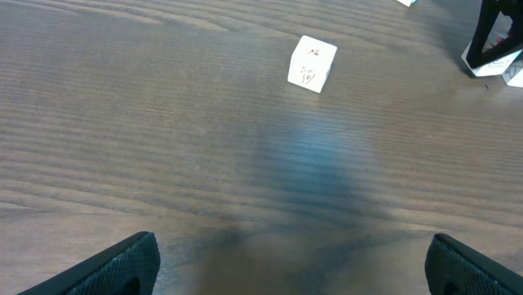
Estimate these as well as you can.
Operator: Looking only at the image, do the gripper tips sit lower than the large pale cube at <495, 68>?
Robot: Yes.
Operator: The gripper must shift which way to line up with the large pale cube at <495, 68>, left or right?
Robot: Looks like right.
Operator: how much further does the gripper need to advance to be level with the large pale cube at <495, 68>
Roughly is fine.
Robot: Looks like 205 millimetres.
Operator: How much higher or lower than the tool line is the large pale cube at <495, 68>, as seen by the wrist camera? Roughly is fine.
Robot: Shift 17 millimetres up to line up.
